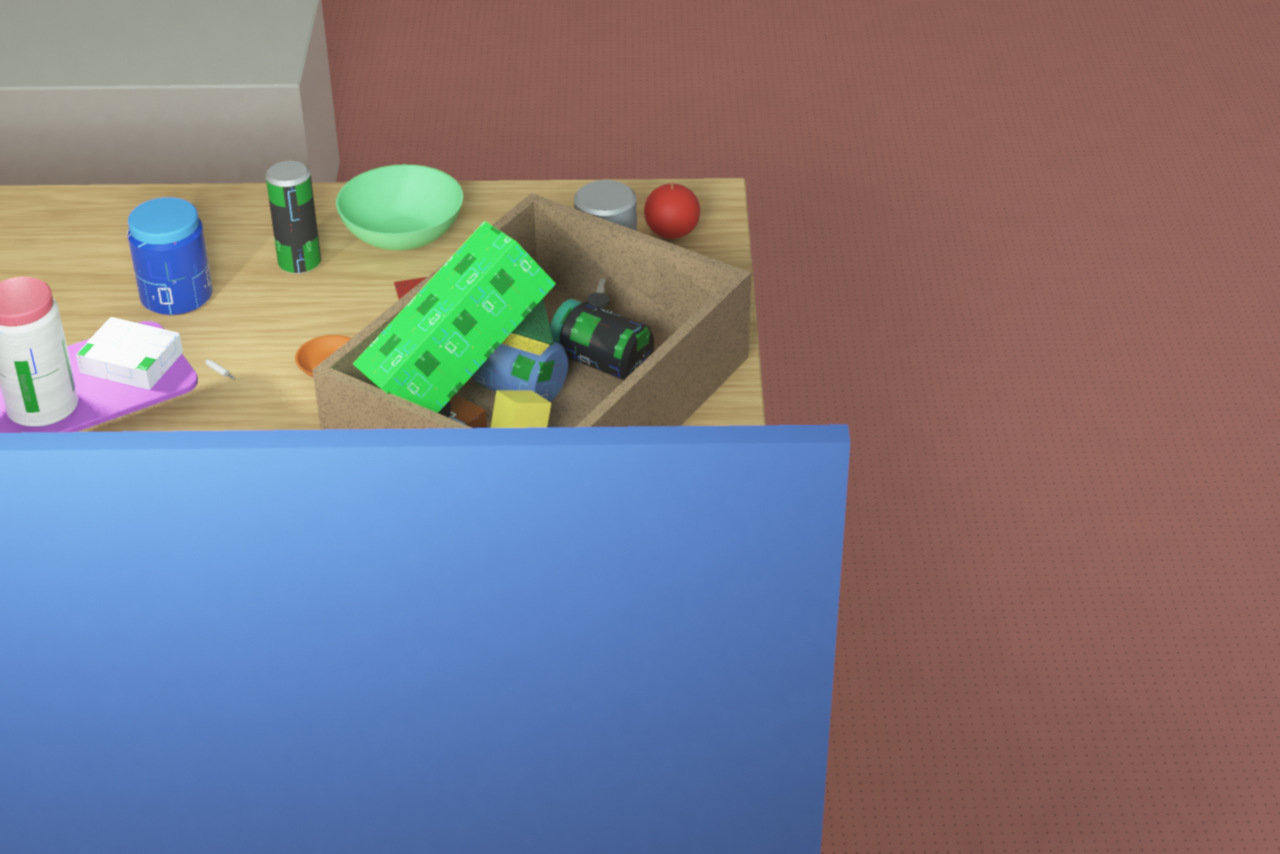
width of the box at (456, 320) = 0.1m
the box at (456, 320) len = 0.2m
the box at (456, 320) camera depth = 2.2m
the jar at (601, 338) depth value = 2.4m
